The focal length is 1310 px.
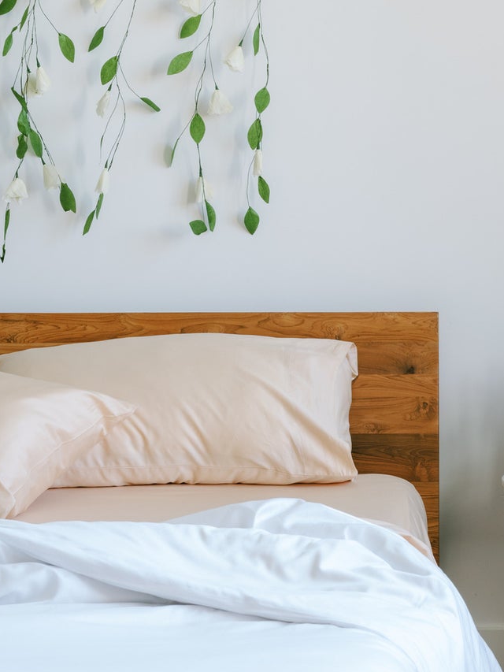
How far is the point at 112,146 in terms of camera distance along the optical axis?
2.82 metres

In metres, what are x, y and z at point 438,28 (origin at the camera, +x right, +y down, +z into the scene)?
(0.39, -0.65, 2.71)

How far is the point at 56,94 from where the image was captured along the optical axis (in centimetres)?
283

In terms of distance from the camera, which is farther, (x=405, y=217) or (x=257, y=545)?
(x=405, y=217)

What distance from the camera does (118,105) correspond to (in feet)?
9.21

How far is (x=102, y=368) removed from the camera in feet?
8.39

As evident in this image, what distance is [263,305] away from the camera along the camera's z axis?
2820 mm

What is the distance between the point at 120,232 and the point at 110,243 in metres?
0.03

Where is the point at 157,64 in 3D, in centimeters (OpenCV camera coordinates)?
(-20, -58, 280)

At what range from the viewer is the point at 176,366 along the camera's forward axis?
254cm

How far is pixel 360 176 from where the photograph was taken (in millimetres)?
2762

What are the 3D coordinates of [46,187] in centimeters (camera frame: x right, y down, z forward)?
(-44, -32, 284)

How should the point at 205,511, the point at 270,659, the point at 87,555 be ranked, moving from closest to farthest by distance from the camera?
the point at 270,659 → the point at 87,555 → the point at 205,511

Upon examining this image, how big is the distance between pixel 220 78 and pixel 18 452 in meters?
0.98

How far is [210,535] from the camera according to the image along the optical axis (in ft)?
5.63

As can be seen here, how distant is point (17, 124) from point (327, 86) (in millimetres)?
667

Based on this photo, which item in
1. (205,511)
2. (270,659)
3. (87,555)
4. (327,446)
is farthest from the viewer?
(327,446)

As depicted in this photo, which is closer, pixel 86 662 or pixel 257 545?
pixel 86 662

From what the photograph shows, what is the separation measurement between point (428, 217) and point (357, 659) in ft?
5.06

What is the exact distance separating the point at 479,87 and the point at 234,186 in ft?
1.85

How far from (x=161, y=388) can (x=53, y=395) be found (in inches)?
9.3

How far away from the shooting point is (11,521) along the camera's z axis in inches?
70.0
